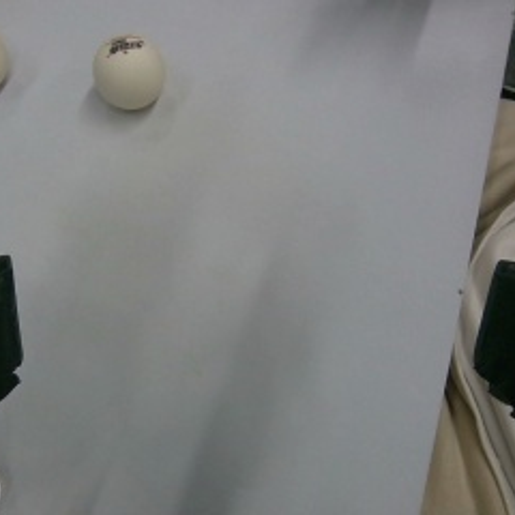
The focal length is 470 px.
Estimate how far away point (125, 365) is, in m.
0.221
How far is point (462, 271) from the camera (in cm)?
23.7
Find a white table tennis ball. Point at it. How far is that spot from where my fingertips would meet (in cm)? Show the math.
Where the fingertips would meet: at (243, 288), depth: about 11.4 cm
White table tennis ball: at (129, 69), depth: about 24.4 cm
Forward = object depth - fingertip depth = 24.4 - 11.4 = 13.0 cm
Right of the fingertips: about -4.9 cm
Down from the fingertips: about -10.6 cm
Total distance = sqrt(forward^2 + right^2 + down^2) = sqrt(13.0^2 + (-4.9)^2 + (-10.6)^2) = 17.5 cm
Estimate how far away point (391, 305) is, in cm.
23.1
